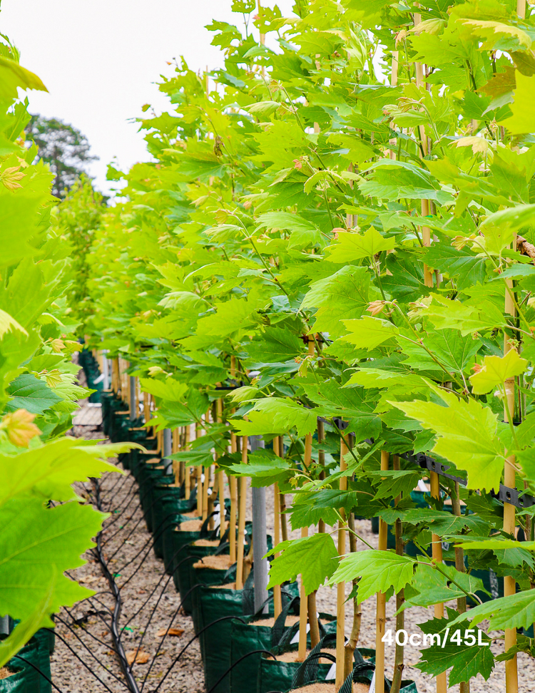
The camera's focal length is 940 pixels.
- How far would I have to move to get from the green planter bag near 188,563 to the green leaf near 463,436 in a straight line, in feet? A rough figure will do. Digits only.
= 10
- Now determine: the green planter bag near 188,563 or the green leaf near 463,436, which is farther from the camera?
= green planter bag
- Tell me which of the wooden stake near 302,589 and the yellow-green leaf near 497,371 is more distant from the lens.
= wooden stake
